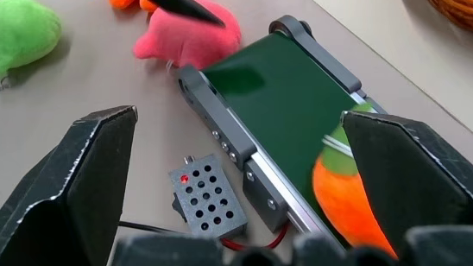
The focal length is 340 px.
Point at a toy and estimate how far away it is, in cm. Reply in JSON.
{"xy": [181, 40], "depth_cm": 31.4}
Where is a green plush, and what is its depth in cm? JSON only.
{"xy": [15, 31], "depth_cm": 32.3}
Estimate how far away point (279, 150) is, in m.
0.230
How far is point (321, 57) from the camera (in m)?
0.271
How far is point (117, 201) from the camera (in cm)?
8.3
